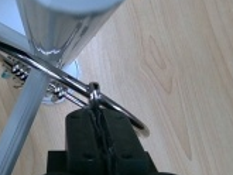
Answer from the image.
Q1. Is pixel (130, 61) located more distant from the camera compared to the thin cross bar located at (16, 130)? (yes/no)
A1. yes

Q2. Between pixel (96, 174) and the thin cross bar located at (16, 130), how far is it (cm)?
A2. Roughly 2.9 cm in a straight line.

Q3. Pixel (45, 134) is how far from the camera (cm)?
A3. It's 29.3 cm away.

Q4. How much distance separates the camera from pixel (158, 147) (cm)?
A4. Roughly 31.9 cm.

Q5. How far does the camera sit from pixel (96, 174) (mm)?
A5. The camera is 78 mm from pixel (96, 174).

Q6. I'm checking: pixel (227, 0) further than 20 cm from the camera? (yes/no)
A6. yes

